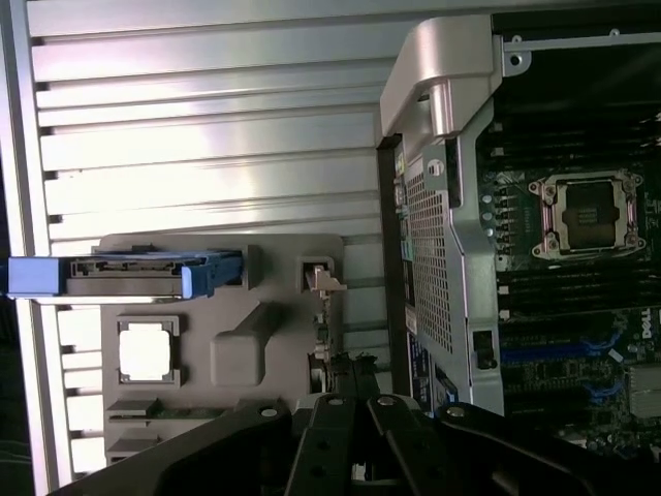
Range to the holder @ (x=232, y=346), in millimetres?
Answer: 227 millimetres
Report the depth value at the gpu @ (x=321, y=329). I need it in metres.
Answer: 0.300 metres
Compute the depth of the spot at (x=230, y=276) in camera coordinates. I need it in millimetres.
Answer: 294 millimetres
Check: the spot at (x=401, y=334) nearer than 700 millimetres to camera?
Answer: yes
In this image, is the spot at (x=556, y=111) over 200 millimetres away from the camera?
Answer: yes
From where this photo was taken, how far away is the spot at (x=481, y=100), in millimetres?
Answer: 204 millimetres
